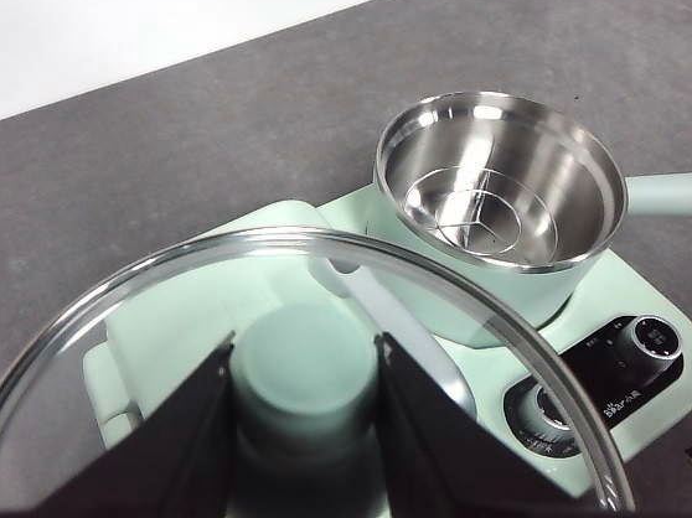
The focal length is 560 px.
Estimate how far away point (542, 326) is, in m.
0.384
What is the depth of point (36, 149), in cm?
57.0
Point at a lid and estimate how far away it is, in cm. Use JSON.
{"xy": [259, 356], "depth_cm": 10.1}
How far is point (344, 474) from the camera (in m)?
0.102
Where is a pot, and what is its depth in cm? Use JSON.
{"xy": [499, 188], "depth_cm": 42.4}
